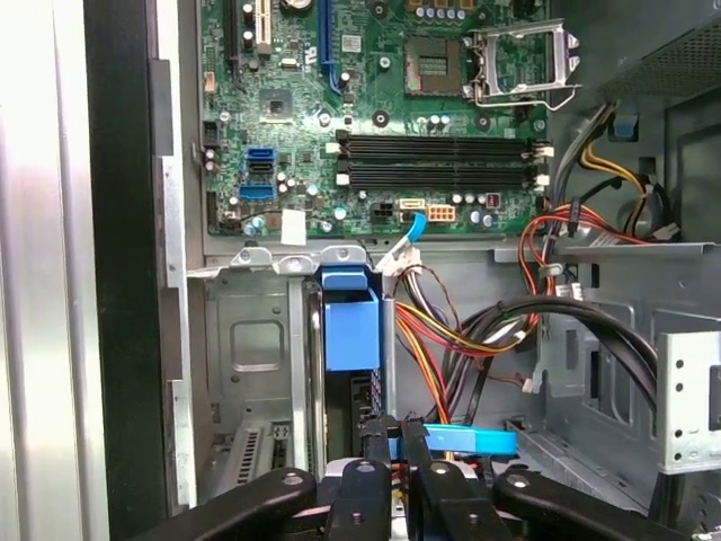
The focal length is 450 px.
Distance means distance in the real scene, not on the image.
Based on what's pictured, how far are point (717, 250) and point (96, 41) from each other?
259 millimetres

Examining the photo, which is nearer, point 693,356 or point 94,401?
point 693,356

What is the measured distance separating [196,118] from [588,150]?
26.8 centimetres

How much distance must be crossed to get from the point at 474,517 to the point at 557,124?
1.088 ft

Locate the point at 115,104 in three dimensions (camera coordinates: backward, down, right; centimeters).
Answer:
(-14.2, -5.5, -7.9)

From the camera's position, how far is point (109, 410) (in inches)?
5.72

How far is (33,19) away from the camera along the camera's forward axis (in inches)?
11.53

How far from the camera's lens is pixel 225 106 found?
297 millimetres

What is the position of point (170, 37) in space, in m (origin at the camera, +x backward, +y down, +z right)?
(-0.150, -0.081, -0.064)

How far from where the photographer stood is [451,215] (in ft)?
1.03

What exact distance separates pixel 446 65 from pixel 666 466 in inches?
10.77

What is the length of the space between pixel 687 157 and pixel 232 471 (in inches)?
15.27

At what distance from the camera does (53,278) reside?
30.3 cm

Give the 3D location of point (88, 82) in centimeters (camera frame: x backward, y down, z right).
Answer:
(-14.1, -6.2, -8.7)

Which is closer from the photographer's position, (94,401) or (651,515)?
(651,515)

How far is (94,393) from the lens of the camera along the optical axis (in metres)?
0.31

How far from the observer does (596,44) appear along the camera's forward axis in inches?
11.22

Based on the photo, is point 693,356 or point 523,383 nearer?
point 693,356

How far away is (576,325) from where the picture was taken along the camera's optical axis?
293 mm

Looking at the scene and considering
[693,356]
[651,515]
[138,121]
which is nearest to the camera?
[138,121]

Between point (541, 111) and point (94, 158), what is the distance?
0.30 m

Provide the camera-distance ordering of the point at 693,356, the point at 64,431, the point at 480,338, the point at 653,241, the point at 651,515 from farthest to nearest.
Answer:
1. the point at 653,241
2. the point at 64,431
3. the point at 480,338
4. the point at 651,515
5. the point at 693,356

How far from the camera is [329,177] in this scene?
1.014ft
